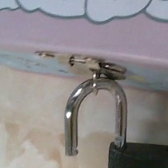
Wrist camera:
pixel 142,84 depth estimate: 14 centimeters.
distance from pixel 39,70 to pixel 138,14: 10 centimeters.
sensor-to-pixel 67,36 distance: 9 centimeters.
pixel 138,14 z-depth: 8 centimeters.
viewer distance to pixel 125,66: 9 centimeters.
